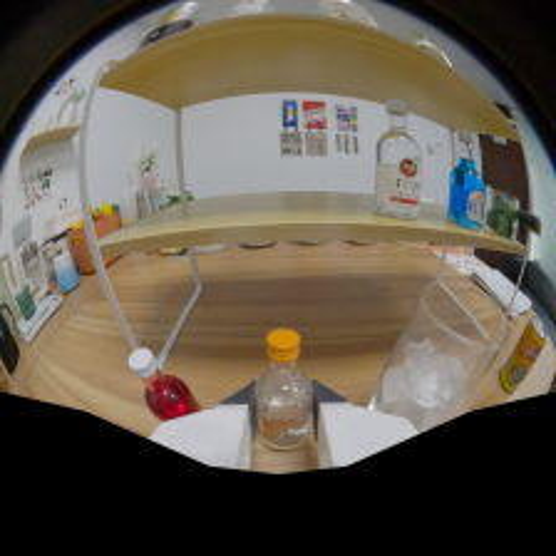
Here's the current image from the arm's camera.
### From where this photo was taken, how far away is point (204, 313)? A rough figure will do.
0.31 m from the camera.

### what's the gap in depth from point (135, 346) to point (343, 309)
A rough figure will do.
Depth difference is 0.13 m.

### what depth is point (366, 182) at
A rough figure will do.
1.73 m or so.

